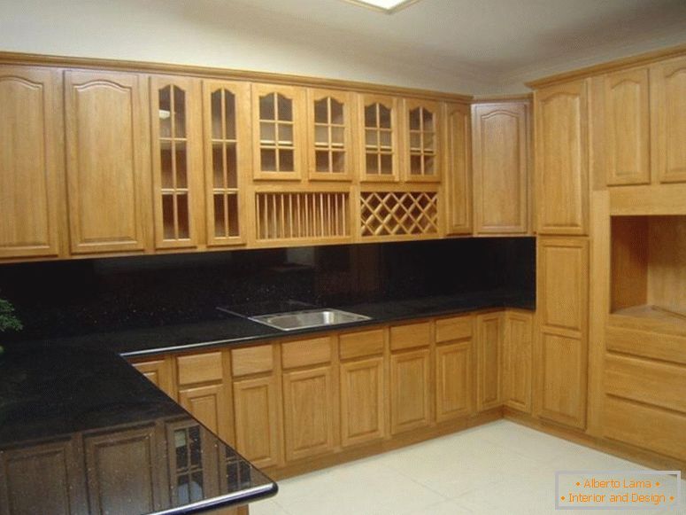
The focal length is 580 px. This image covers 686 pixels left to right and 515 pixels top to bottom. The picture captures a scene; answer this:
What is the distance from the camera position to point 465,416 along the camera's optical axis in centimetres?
380

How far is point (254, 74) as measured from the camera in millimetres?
3178

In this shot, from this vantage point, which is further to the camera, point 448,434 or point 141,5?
point 448,434

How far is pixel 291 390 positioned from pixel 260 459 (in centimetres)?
39

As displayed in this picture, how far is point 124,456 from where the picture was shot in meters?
1.47

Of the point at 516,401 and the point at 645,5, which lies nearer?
the point at 645,5

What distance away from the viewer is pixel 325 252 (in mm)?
3842

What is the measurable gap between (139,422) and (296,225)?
192cm

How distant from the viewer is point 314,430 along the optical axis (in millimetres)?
3182

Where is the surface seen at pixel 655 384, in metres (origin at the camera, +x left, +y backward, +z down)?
(-1.69, -3.11, 0.68)

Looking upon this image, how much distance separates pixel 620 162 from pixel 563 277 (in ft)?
2.48

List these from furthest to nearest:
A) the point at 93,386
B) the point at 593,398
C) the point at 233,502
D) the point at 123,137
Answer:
the point at 593,398 → the point at 123,137 → the point at 93,386 → the point at 233,502

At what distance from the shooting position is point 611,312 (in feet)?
11.0

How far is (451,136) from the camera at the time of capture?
395 cm

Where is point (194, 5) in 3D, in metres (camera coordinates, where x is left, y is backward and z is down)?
(0.85, -3.29, -1.43)

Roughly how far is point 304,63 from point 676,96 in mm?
2123

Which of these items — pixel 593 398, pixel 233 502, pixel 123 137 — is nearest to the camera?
pixel 233 502

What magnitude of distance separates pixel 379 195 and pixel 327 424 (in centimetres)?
147

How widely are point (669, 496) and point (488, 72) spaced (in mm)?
3050

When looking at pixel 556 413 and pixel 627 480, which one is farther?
pixel 556 413

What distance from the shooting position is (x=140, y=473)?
1.38 meters

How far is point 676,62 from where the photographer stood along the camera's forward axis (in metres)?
2.96

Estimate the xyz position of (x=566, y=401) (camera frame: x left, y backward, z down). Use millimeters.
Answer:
(-1387, -3570, 888)
